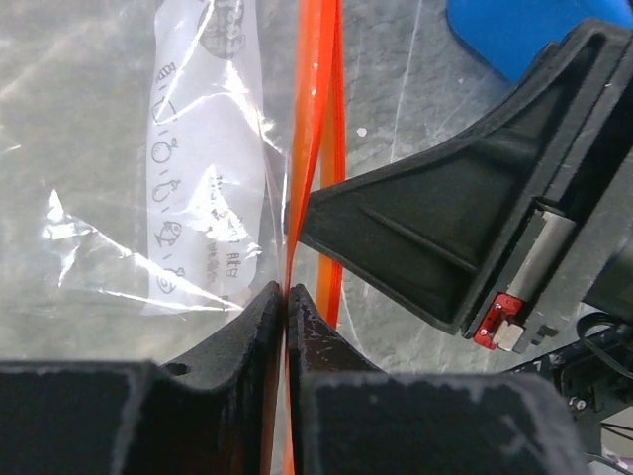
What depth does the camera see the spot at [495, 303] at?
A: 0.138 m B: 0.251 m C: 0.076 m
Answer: A: 0.138 m
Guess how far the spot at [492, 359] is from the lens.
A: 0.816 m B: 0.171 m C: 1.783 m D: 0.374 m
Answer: D: 0.374 m
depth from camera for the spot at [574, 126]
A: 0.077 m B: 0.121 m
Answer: B: 0.121 m
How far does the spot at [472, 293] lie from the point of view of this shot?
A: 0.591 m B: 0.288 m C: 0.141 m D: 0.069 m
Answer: C: 0.141 m
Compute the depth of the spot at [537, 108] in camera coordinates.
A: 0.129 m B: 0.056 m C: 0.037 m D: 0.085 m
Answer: A: 0.129 m
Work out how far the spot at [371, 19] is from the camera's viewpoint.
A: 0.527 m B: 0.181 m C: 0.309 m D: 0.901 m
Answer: C: 0.309 m
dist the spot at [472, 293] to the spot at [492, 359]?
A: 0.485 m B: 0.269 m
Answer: B: 0.269 m
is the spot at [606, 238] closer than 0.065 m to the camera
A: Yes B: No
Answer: B: No
